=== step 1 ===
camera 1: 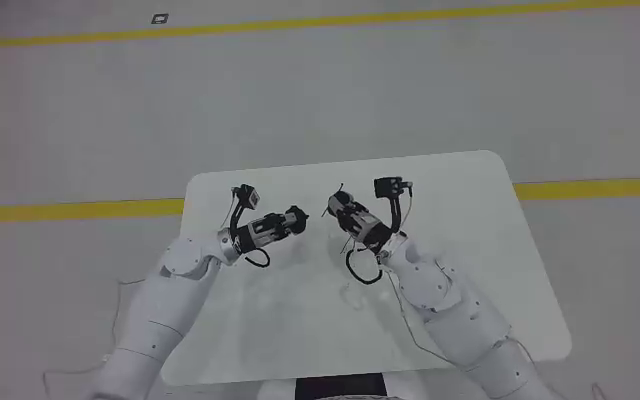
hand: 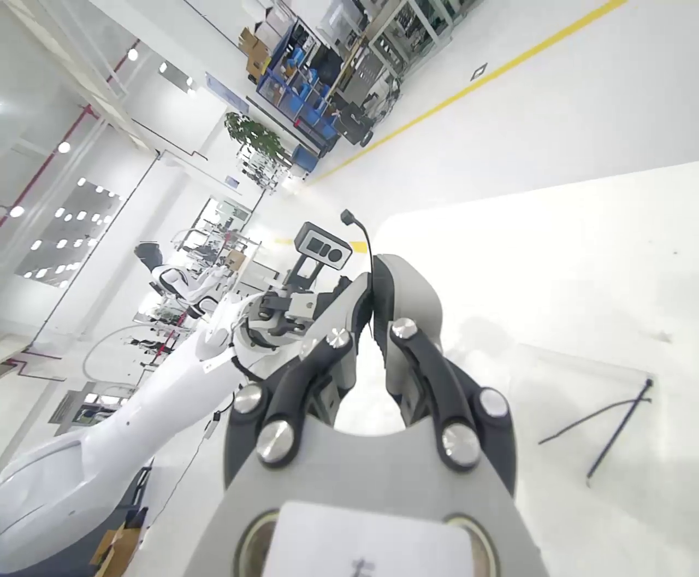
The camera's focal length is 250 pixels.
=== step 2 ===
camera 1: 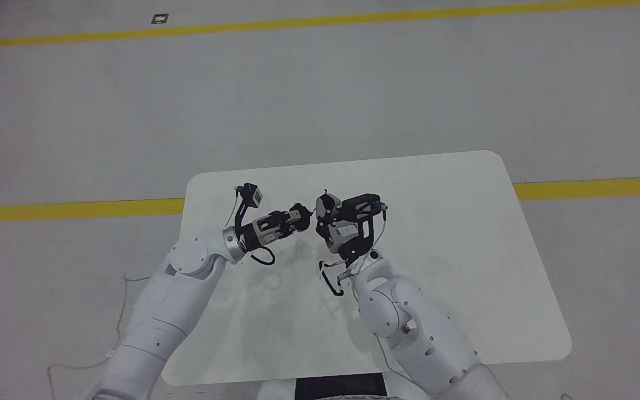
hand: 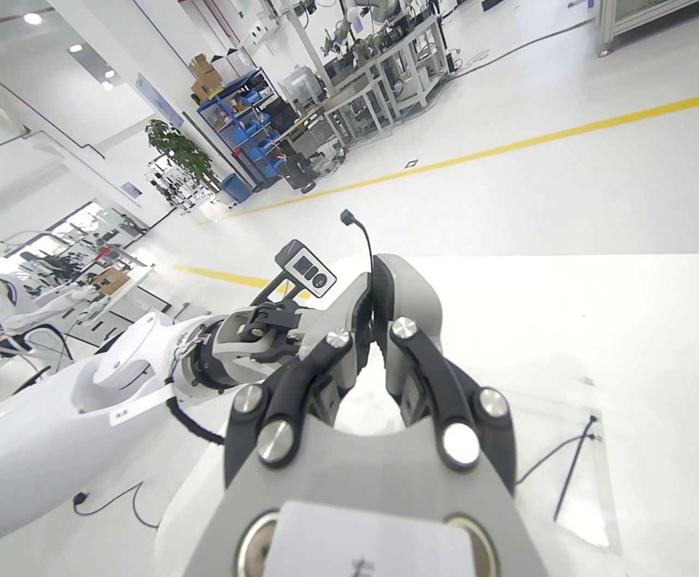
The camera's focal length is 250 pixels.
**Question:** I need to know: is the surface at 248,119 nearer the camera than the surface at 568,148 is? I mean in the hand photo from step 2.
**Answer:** No.

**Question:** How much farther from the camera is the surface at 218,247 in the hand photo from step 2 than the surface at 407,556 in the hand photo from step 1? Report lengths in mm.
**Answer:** 3768

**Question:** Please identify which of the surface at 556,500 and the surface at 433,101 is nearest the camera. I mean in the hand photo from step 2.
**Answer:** surface at 556,500

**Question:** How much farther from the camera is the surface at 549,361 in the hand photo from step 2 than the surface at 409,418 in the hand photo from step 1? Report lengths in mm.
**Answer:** 201

